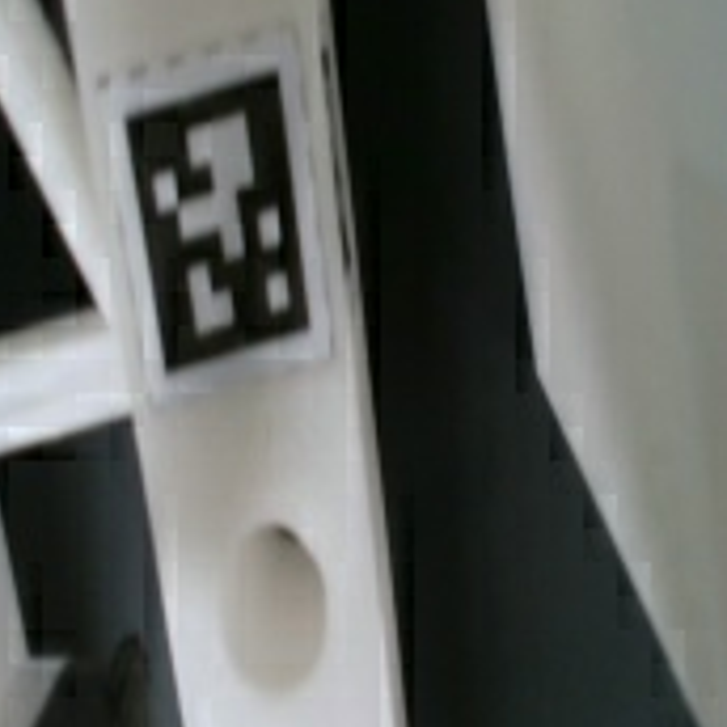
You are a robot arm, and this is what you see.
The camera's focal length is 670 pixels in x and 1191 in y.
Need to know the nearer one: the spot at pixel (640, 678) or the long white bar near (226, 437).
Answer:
The long white bar near (226, 437) is in front.
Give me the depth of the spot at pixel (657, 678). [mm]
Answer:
Roughly 130 mm from the viewpoint.
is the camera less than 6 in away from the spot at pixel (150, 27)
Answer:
Yes.
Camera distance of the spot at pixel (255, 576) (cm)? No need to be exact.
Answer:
About 11 cm.
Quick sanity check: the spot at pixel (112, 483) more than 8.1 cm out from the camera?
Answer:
Yes.
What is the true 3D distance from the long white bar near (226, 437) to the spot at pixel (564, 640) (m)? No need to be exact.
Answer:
approx 0.07 m
